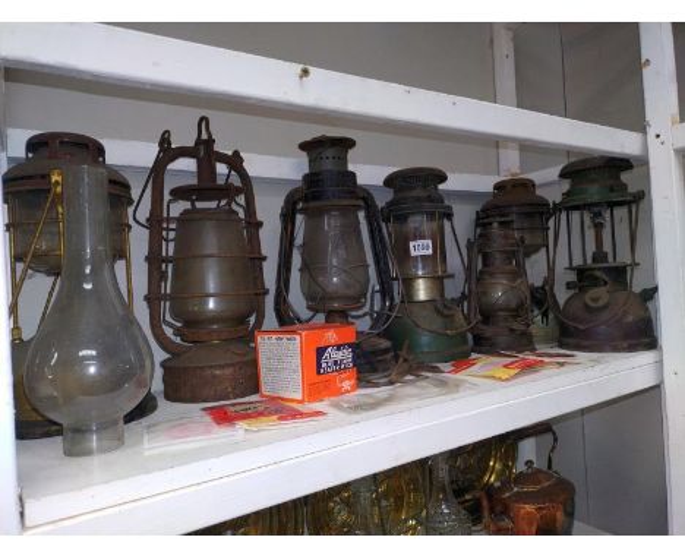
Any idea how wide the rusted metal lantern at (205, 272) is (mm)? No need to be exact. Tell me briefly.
roughly 142 millimeters
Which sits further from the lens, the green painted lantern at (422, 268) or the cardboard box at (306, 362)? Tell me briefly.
The green painted lantern is farther.
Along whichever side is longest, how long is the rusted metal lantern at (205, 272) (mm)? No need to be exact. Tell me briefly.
around 354 millimeters
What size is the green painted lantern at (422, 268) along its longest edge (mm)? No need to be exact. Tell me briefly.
Best guess, 293 millimeters.
